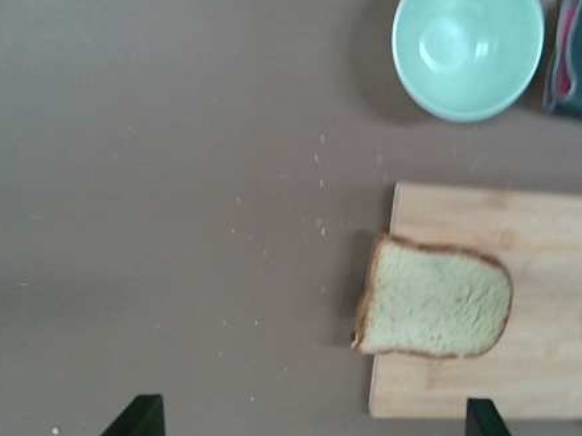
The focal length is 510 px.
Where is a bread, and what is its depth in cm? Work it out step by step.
Position in the image: (437, 300)
Edge pixels: (364, 291), (507, 316)
Size in pixels = sqrt((507 - 364)^2 + (316 - 291)^2) = 145 px
Actual size: about 13.9 cm
Distance from the camera = focal length * actual size / size in pixels = 510 * 13.9 / 145 = 48.9 cm
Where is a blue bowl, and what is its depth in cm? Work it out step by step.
Position in the image: (470, 20)
Edge pixels: (392, 36), (542, 36)
Size in pixels = 542 - 392 = 150 px
Actual size: about 11.6 cm
Distance from the camera = focal length * actual size / size in pixels = 510 * 11.6 / 150 = 39.4 cm
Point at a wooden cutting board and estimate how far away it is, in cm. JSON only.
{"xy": [542, 370], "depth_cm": 52.1}
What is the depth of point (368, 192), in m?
0.466
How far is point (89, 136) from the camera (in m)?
0.422
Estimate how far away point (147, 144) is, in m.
0.430
